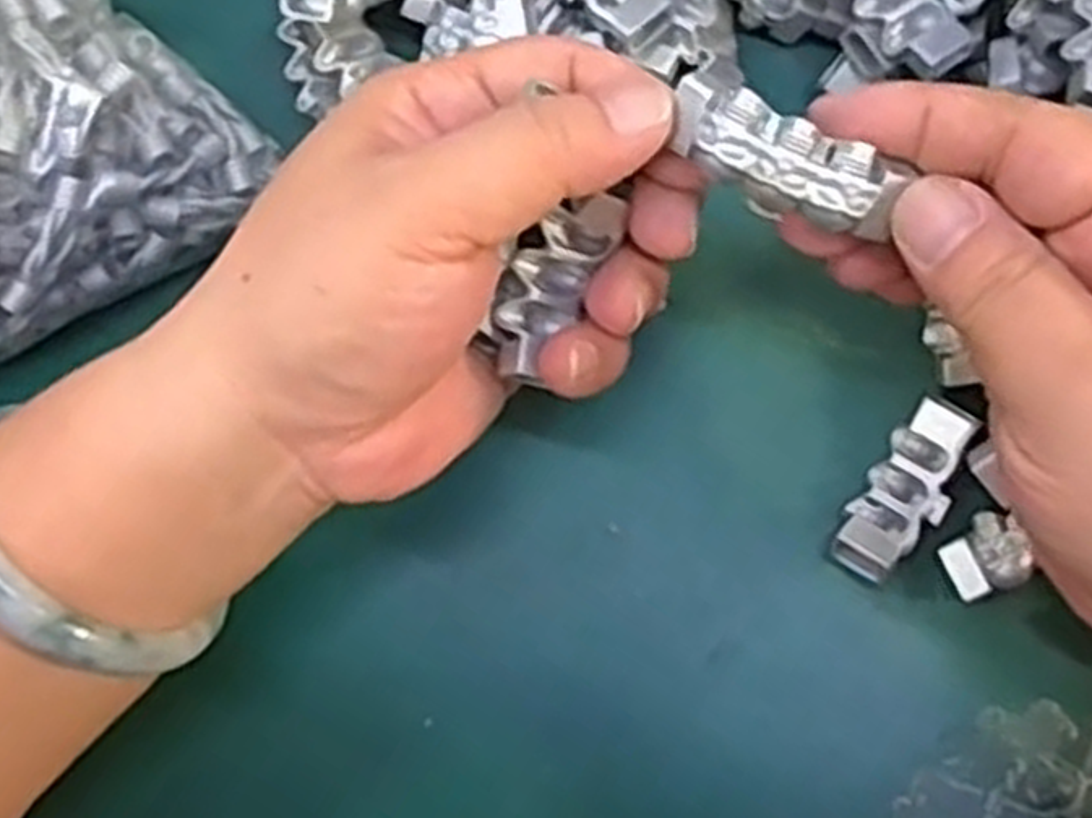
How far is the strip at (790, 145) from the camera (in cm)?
23.7
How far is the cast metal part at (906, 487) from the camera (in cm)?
31.4
